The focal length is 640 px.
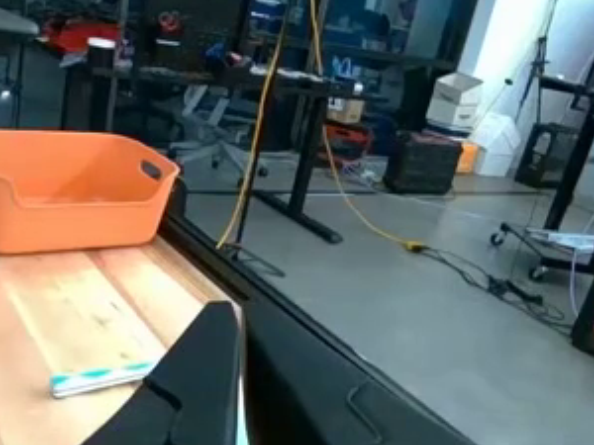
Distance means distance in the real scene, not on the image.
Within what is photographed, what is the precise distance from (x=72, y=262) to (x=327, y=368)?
1.680 feet

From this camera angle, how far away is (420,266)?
3422mm

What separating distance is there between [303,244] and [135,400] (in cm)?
323.6

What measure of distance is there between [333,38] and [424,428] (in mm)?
5099

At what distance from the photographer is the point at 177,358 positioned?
0.08 meters

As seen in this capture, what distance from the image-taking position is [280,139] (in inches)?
162.44

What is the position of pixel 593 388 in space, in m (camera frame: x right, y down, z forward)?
(1.062, 0.609, 2.570)

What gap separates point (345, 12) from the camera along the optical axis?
4938 millimetres

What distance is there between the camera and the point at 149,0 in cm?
227.3

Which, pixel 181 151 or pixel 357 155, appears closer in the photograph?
pixel 181 151

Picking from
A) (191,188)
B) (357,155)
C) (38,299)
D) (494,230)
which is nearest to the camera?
(38,299)

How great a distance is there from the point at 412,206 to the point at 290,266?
5.709 ft

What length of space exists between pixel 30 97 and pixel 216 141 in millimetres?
1205

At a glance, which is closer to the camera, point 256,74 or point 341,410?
point 341,410

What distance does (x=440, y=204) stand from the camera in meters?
4.75

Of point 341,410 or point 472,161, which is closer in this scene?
point 341,410

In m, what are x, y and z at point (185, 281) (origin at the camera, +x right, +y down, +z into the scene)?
(-0.101, 0.053, 0.568)

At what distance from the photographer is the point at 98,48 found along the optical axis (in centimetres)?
236.2

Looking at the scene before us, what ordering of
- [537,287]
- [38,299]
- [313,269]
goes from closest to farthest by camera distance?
[38,299]
[313,269]
[537,287]

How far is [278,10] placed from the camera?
308.5 centimetres

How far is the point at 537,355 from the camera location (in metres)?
2.73

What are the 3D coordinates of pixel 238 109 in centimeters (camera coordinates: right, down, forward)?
(-38.4, -72.6, 412.7)

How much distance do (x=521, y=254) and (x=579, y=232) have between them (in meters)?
0.34
